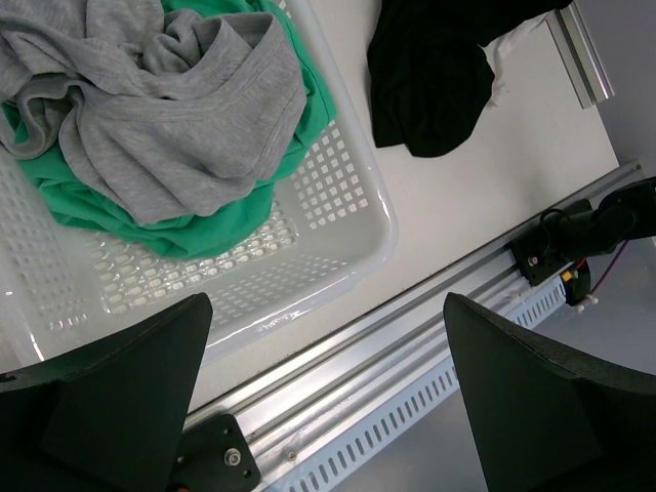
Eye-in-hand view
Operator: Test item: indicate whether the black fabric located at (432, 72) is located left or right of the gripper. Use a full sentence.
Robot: To line up with the black fabric located at (432, 72), the gripper must shift right.
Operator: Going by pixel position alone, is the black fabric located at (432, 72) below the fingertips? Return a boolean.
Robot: False.
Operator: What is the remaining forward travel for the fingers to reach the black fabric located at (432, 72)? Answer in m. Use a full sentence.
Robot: The remaining forward travel before the fingers are even with the black fabric located at (432, 72) is 0.401 m.
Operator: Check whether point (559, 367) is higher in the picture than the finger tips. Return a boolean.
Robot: False.
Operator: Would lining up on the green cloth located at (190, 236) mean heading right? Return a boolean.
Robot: False
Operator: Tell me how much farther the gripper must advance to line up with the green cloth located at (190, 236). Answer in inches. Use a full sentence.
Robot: The green cloth located at (190, 236) lies ahead of the gripper tips, along the gripper axis, by 5.0 in.
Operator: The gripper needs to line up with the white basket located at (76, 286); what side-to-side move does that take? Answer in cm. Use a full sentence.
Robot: The left/right gap between the gripper fingers and the white basket located at (76, 286) measures 18.9 cm to the left.
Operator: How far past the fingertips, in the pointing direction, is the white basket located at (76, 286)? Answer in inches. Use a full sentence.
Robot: Measured along the approach axis, the fingertips are short of the white basket located at (76, 286) by 3.4 in.
